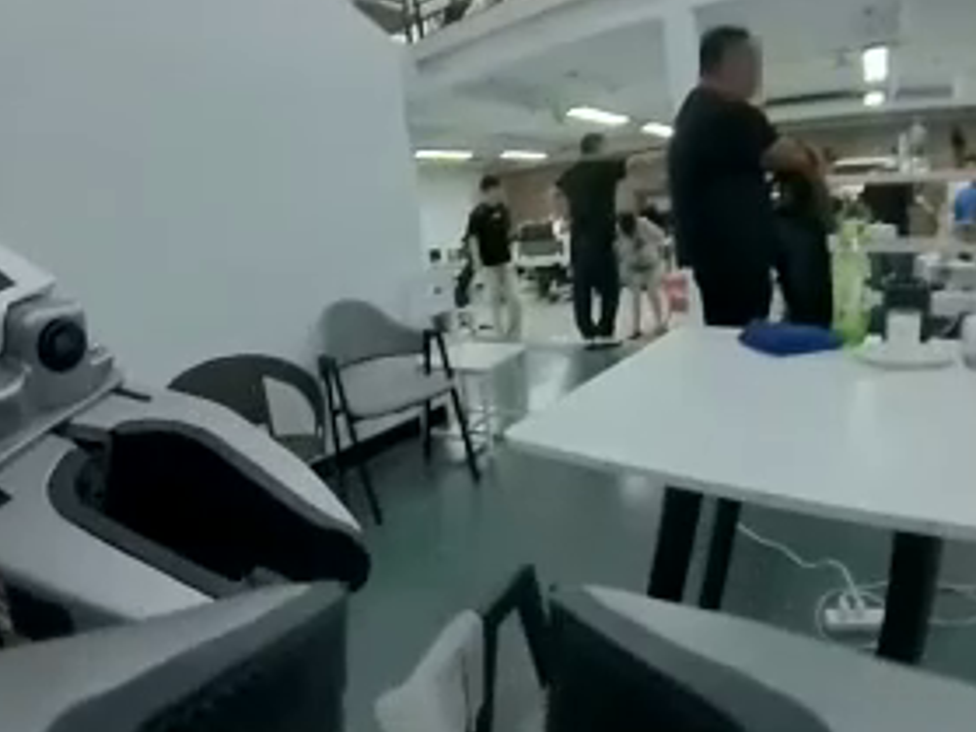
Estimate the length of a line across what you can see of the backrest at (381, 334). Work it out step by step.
Real size ≈ 42.5 cm
Edge pixels: (323, 334), (425, 334)
Size in pixels = 425 - 323 = 102 px
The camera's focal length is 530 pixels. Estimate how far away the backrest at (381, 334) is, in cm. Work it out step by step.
Depth = focal length * real size / size in pixels = 530 * 42.5 / 102 = 220.8 cm
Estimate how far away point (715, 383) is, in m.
0.766
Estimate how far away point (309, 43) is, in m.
2.106
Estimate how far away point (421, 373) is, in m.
2.216
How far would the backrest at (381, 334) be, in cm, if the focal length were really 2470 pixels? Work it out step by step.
Depth = focal length * real size / size in pixels = 2470 * 42.5 / 102 = 1029.2 cm
